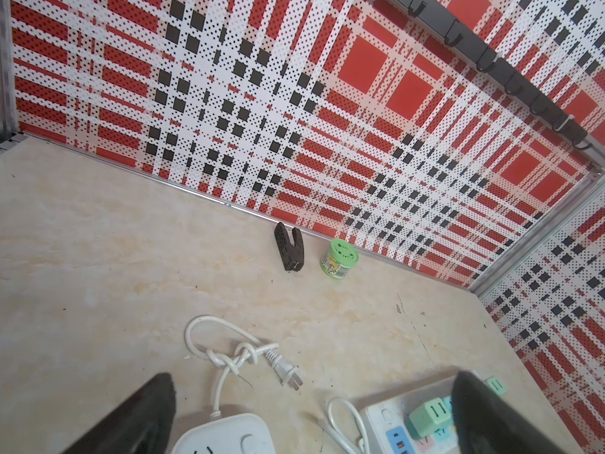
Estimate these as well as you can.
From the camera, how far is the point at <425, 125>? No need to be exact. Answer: It's roughly 60 centimeters from the lens.
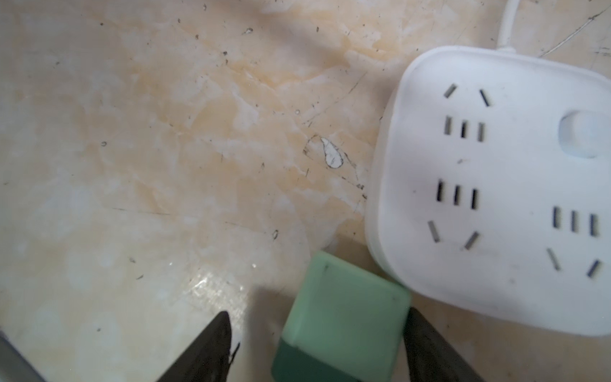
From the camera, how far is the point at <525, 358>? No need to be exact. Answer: It's roughly 10 centimeters from the lens.
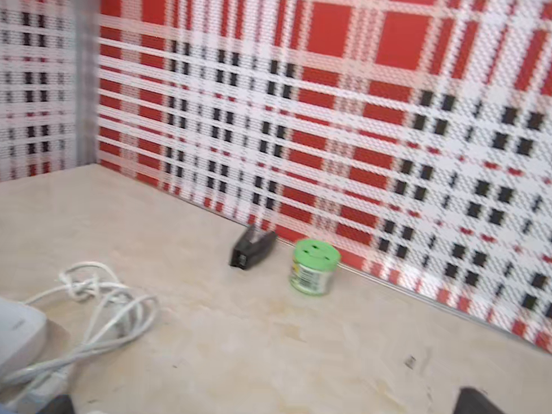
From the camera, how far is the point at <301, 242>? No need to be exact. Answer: It's roughly 57 centimeters from the lens.
